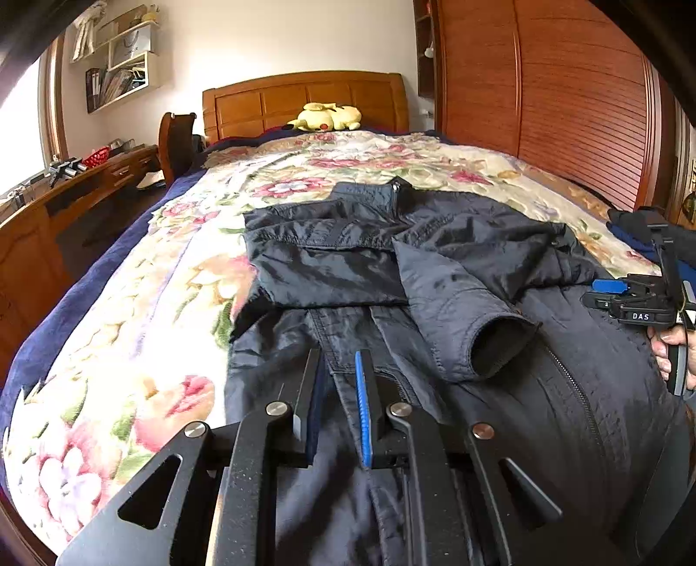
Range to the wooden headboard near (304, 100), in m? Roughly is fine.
About 1.46 m from the camera.
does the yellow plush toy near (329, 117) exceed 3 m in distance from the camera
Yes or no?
no
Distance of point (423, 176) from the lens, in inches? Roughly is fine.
Point (423, 176) sits about 28 in away.
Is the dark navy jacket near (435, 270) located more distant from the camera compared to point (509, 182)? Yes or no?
no
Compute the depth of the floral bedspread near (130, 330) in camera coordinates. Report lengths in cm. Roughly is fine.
It's about 26 cm away.
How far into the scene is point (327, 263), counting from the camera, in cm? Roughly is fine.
Roughly 31 cm from the viewpoint.
